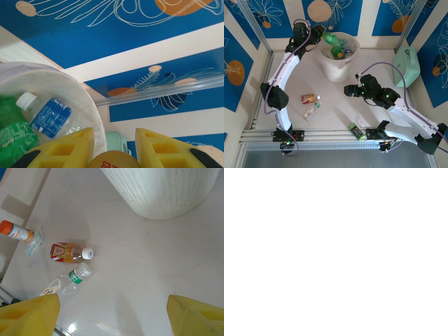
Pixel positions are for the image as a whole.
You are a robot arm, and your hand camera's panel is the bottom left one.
Prompt: Find the true width of the red-labelled bottle seen at column 66, row 253. Roughly is fine. Tell me briefly.
Response: Maybe 2 inches.

